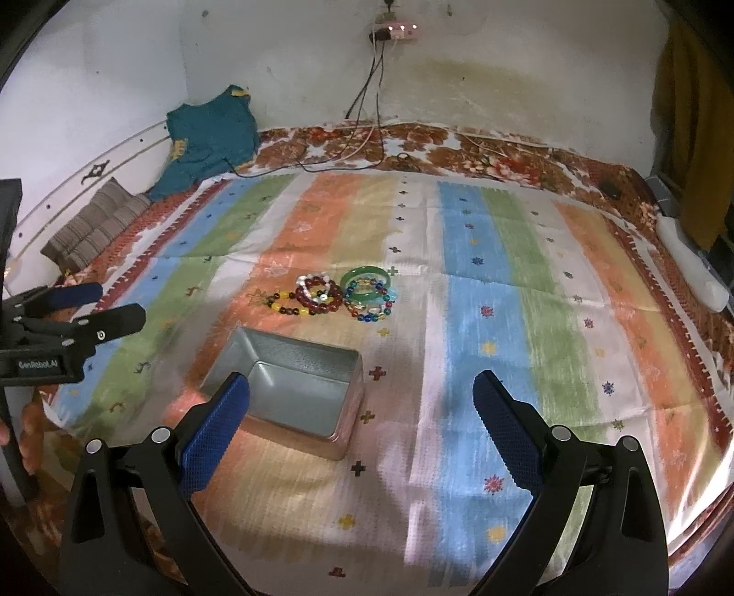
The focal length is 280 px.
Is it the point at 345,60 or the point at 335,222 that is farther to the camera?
the point at 345,60

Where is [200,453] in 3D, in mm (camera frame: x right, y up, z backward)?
(-51, -47, -66)

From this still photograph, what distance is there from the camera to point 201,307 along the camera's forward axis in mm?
383

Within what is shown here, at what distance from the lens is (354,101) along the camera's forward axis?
0.873m

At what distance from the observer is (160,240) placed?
21.29 inches

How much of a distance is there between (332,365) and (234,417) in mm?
188

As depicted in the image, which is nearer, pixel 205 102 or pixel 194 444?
pixel 194 444

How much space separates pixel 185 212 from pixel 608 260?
1067 mm

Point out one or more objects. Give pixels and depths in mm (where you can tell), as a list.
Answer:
- empty silver metal tin (294,392): 293 mm
- multicoloured bead bracelet (372,305)
- green bangle (367,278)

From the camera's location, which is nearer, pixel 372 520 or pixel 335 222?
pixel 372 520

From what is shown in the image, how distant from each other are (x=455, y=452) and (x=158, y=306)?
49.0cm

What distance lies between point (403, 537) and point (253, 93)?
138.3 centimetres

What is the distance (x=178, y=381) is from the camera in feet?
0.921

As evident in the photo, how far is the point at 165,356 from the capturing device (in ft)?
1.024

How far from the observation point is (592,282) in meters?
0.409

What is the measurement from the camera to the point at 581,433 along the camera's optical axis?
0.231 meters

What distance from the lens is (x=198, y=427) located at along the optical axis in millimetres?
70

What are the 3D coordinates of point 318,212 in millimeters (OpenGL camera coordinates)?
(-100, 182, -565)
